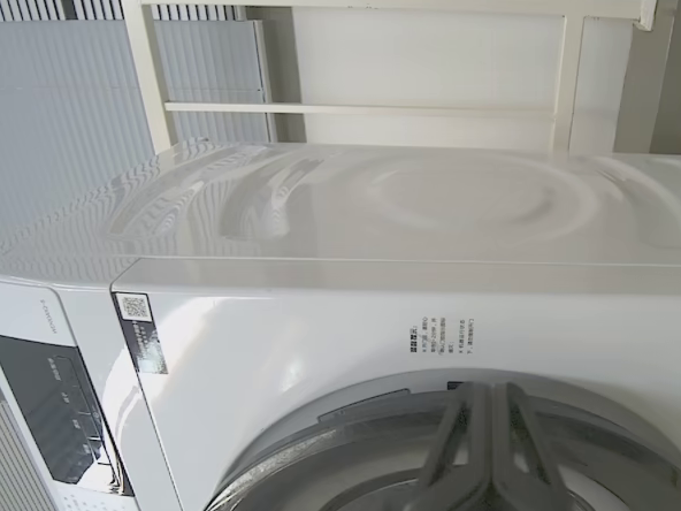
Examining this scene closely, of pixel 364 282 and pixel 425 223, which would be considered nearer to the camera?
pixel 364 282

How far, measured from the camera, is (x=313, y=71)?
1.118m

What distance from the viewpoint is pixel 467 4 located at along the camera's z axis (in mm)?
966

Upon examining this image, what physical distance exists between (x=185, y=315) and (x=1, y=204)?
1.145 meters

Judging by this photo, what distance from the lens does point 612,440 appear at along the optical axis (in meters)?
0.339

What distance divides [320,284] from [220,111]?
860 mm

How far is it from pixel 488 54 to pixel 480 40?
0.092 feet

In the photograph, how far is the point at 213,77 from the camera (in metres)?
1.169

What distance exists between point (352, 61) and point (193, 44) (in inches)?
11.58

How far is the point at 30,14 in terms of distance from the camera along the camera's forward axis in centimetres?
121.8

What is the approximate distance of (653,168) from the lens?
57.4 centimetres

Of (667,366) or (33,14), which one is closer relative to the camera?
(667,366)

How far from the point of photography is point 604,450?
0.342 metres

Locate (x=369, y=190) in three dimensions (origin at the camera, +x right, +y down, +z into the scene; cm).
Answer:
(3.0, -6.1, 54.9)

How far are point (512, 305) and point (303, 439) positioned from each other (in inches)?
6.80

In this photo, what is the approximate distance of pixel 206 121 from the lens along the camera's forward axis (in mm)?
1195

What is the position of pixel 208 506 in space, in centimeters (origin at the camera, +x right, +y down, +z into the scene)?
(-9.9, 19.2, 44.5)

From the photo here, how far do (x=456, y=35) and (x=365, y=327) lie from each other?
81.7 centimetres

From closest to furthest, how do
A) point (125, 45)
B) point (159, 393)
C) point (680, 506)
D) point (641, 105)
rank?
point (680, 506) < point (159, 393) < point (641, 105) < point (125, 45)

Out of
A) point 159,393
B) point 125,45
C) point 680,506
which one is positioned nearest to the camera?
point 680,506

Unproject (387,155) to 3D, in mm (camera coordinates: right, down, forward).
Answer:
(55, -112, 654)

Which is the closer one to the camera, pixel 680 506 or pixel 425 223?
pixel 680 506

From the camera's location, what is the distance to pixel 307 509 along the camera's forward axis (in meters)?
0.448
